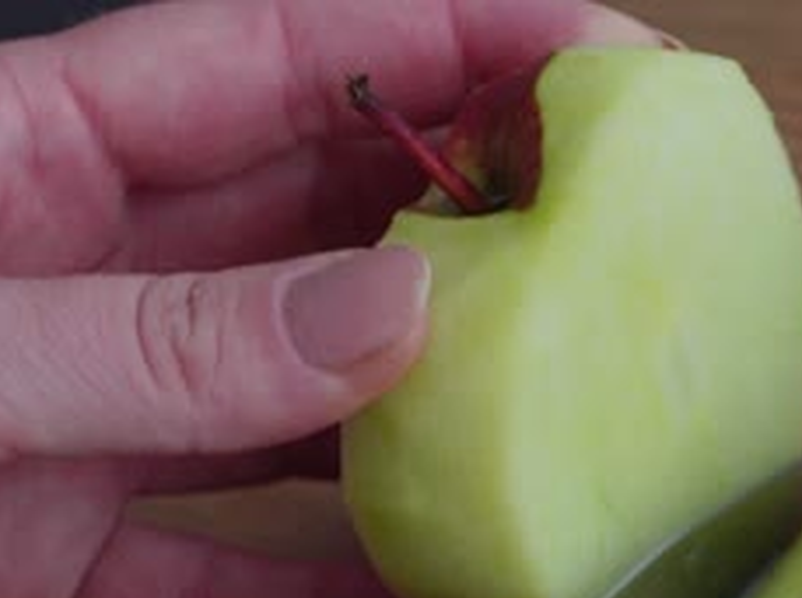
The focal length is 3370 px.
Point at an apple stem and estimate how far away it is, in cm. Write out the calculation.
Position in the image: (415, 148)
Endpoints: (348, 82), (488, 211)
Size in pixels = sqrt((488 - 348)^2 + (211 - 82)^2) = 190 px
True size ≈ 2.2 cm
Depth = focal length * true size / size in pixels = 3370 * 2.2 / 190 = 39.0 cm
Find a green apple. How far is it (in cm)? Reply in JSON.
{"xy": [590, 337], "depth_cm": 36.8}
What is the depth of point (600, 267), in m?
0.370
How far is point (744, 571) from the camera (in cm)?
40.1
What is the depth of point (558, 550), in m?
0.370
